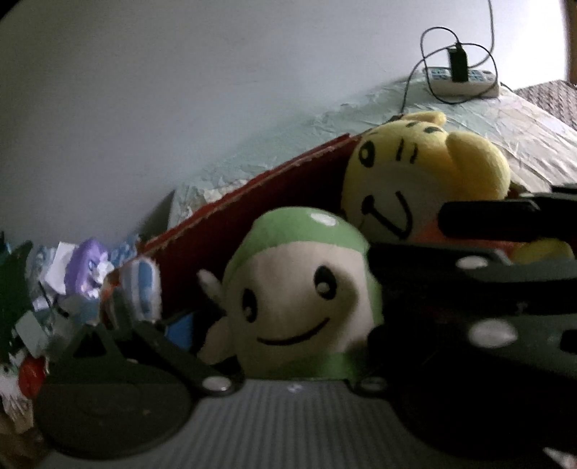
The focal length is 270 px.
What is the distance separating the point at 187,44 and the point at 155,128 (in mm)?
183

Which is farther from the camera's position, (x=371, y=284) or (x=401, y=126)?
(x=401, y=126)

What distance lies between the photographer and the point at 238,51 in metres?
0.411

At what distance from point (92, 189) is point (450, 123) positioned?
2.464 ft

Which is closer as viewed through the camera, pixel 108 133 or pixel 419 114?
pixel 419 114

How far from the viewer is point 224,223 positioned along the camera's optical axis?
0.200 metres

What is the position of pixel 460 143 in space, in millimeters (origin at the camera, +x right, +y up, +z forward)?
(86, 50, 116)

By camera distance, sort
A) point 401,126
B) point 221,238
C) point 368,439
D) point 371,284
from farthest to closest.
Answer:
point 221,238
point 401,126
point 371,284
point 368,439

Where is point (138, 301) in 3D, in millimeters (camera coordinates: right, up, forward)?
(-97, -38, 142)

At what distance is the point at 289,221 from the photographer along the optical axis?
0.120m

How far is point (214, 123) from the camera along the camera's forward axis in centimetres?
49.7

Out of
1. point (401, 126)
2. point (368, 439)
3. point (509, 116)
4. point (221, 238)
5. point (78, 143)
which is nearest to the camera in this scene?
point (368, 439)

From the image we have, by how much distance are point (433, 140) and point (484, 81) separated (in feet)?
1.559

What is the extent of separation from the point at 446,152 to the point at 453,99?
441 mm

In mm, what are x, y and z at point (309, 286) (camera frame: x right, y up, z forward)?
(5, -18, 104)

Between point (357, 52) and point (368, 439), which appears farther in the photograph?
point (357, 52)

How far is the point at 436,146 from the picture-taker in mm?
126

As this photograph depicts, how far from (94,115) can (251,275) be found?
1.803 ft

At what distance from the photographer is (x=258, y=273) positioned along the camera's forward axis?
10.8 centimetres

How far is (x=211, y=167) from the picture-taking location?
1.789 feet

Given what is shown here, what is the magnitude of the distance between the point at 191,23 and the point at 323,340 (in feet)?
1.762

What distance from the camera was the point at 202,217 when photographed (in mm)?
193

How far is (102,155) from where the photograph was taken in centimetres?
45.0
